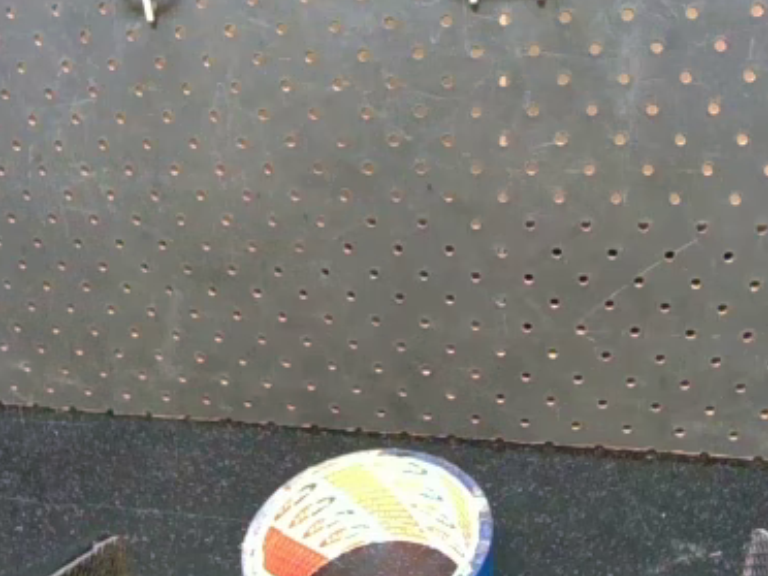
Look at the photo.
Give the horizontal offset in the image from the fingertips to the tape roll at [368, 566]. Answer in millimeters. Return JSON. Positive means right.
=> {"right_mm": -32}
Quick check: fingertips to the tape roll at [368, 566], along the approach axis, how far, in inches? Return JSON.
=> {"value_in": 5.5}
